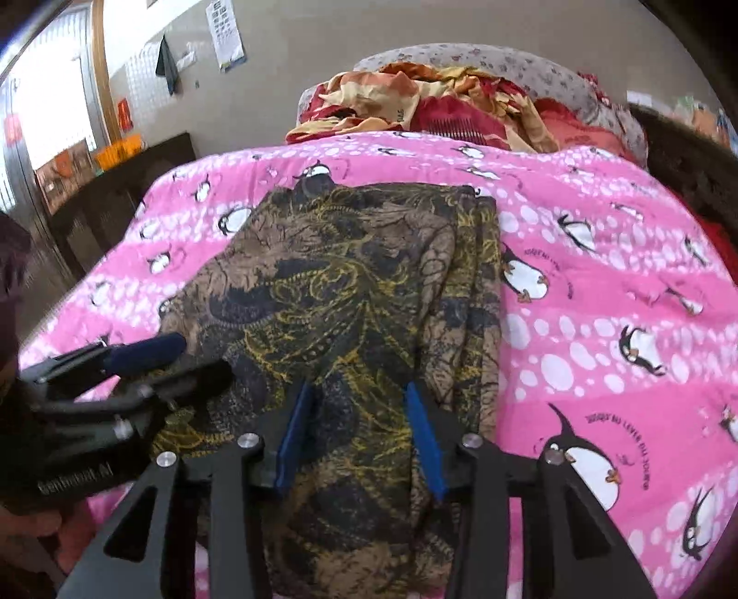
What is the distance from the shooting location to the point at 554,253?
7.30 inches

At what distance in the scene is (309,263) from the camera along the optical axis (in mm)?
174

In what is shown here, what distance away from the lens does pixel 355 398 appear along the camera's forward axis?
4.18 inches

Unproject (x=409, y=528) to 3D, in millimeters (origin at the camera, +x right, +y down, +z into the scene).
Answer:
(18, 73, 75)

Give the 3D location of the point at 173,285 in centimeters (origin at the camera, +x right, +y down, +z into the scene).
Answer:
(-19.2, -3.1, 25.0)

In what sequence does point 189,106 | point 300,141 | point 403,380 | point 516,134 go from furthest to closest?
point 189,106 → point 516,134 → point 300,141 → point 403,380

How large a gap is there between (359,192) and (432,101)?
60.8cm

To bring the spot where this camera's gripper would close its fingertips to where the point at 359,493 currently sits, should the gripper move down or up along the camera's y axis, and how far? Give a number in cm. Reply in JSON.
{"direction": "down", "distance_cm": 2.3}

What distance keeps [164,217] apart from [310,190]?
28.5 cm

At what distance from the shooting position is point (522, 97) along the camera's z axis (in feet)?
1.73

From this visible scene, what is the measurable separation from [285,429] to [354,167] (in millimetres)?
289

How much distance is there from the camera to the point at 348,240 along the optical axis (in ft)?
0.64

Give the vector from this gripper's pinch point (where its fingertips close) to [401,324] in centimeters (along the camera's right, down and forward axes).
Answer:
(1.9, -3.2, 0.2)

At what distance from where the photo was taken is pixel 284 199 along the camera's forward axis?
0.27m

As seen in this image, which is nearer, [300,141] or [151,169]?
[300,141]

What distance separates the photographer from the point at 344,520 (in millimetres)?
74

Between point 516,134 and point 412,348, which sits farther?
point 516,134

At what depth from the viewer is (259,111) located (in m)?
1.11

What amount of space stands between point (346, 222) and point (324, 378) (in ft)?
0.46

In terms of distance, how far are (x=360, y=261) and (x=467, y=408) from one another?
4.01 inches

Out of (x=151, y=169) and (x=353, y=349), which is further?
(x=151, y=169)

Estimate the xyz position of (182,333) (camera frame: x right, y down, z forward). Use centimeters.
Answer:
(-11.6, 1.2, 16.2)

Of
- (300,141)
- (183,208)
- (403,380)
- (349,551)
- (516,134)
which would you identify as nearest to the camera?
(349,551)

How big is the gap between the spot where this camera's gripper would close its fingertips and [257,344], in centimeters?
5.6

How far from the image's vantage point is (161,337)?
0.15 m

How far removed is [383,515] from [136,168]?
179.1cm

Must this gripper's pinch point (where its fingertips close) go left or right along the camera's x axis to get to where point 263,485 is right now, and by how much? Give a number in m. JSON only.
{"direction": "left", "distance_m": 0.026}
